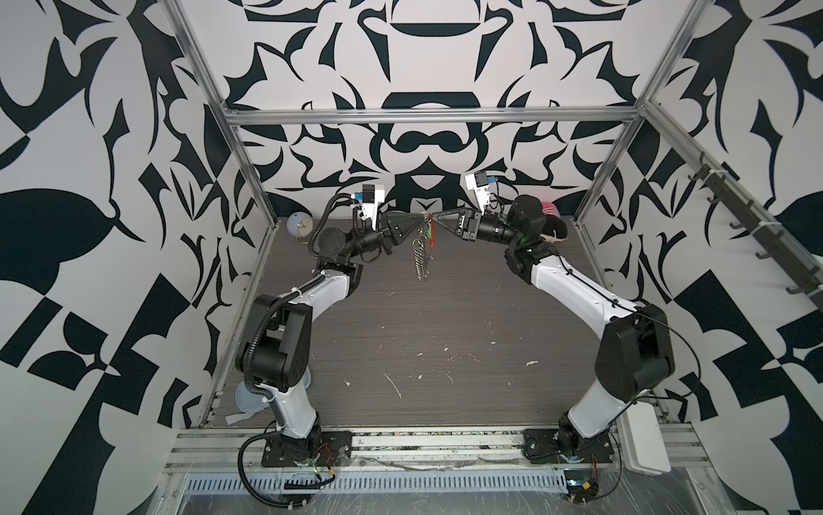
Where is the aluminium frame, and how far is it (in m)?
(238, 116), 0.951 m
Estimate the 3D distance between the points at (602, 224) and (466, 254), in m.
0.709
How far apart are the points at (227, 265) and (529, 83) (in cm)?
104.2
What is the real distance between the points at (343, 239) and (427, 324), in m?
0.444
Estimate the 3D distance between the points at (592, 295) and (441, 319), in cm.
51.1
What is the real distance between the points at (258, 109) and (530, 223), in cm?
84.2
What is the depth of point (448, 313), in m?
0.992
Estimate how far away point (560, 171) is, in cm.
114.2
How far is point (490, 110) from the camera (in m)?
0.980
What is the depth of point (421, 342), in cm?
92.6
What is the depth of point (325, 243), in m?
0.645
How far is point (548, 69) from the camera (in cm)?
87.8
